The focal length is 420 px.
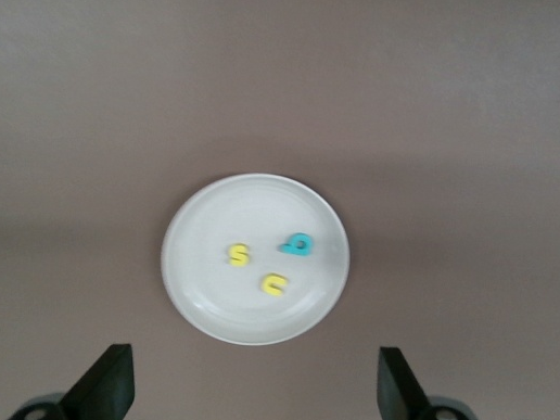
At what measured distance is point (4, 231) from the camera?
17.54 inches

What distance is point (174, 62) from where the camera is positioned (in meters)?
0.413

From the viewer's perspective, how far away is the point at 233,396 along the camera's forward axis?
52.3cm

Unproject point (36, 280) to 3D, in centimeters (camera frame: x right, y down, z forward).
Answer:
(-26.7, 7.7, 46.3)

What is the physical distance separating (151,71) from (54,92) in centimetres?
9.7

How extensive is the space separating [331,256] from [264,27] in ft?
0.821

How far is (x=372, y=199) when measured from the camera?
0.468 metres

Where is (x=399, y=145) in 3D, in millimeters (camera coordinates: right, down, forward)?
(131, -70, 454)

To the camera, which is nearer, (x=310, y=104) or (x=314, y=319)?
(x=310, y=104)

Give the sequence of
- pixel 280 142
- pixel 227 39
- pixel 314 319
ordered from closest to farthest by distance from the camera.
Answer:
pixel 227 39
pixel 280 142
pixel 314 319

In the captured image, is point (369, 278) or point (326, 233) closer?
point (326, 233)

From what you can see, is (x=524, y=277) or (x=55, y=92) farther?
(x=524, y=277)

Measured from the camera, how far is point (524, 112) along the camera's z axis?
1.492ft

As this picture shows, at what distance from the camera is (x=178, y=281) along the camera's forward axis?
1.500 feet

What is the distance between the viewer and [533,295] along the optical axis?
0.518 metres

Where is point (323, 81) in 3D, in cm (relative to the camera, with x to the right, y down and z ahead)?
(4.6, -13.2, 43.0)

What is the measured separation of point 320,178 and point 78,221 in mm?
263

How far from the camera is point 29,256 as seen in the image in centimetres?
45.5

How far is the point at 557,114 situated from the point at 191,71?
40.2 cm

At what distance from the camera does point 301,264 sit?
18.75 inches

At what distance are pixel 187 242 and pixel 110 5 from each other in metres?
0.244

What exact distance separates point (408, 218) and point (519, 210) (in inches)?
5.31

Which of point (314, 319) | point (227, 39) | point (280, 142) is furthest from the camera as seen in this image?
point (314, 319)
